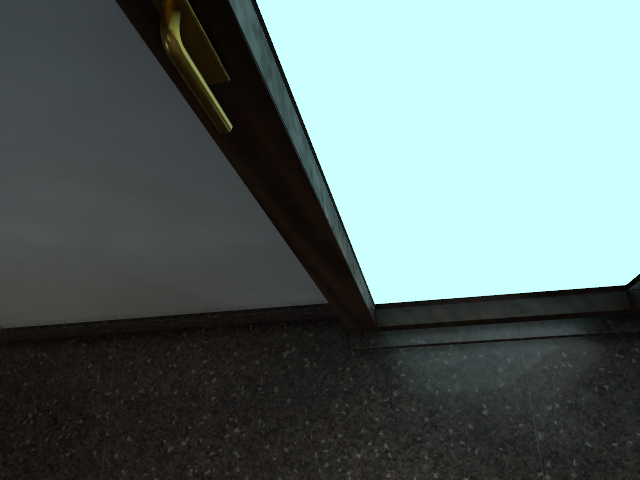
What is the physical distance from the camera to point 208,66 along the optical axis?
1.311 feet

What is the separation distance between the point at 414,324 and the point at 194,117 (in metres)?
0.851

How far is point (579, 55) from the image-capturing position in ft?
1.612

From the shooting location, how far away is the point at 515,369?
126.3cm

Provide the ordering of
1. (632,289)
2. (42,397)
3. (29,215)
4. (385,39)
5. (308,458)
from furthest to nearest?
(42,397) > (308,458) > (632,289) > (29,215) > (385,39)

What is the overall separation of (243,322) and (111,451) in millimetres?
457

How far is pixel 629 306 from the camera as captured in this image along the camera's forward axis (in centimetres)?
119.9

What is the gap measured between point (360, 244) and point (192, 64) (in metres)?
0.602

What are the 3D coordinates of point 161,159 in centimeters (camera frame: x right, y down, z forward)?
(-18.8, -9.6, 64.9)

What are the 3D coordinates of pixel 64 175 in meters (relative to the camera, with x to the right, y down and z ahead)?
(-0.317, -0.080, 0.678)

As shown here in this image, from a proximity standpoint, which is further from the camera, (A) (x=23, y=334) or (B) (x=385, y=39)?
(A) (x=23, y=334)

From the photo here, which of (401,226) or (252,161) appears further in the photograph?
(401,226)

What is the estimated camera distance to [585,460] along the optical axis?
1173 millimetres

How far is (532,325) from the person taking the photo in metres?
1.266

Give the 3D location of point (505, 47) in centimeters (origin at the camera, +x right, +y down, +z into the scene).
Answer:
(16.2, -16.9, 47.8)

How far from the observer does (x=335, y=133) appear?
600mm

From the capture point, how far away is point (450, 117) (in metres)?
0.577

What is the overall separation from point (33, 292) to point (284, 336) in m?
0.583

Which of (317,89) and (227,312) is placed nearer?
(317,89)

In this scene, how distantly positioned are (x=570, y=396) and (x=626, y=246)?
41.8cm

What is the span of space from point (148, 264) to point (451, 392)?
0.744m

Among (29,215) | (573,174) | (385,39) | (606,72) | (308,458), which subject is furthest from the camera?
(308,458)

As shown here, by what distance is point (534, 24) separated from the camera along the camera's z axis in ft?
1.487
